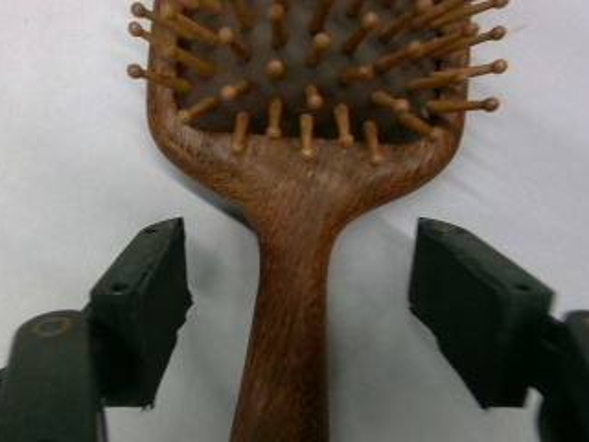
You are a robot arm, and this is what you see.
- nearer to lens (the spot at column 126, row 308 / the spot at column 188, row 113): spot at column 126, row 308
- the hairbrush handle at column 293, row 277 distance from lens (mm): 88
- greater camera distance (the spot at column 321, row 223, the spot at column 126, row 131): spot at column 126, row 131
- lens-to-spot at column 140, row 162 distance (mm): 116
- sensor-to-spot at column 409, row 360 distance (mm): 117
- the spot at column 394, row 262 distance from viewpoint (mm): 120
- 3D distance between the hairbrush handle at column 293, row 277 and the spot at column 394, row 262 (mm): 43
